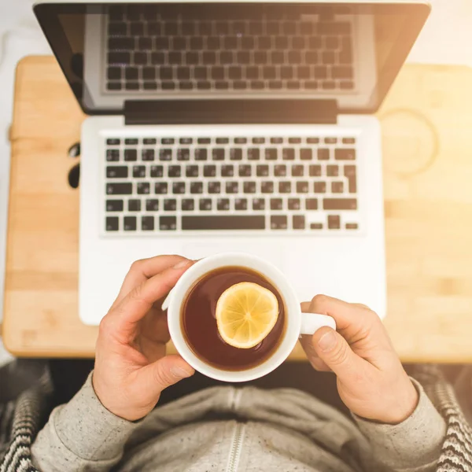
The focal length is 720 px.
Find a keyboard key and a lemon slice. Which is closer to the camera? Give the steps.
Keyboard key: pixel (223, 223), depth: about 74.3 cm
Lemon slice: pixel (246, 315), depth: about 63.6 cm
Compare the depths: 63.6 < 74.3
Closer to the camera: lemon slice
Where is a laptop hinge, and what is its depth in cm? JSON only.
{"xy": [231, 112], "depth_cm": 75.4}
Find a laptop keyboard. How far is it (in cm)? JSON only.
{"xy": [231, 183], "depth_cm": 74.7}
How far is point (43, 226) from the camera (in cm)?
77.3
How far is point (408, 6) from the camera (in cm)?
63.0
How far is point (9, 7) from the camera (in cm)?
83.7
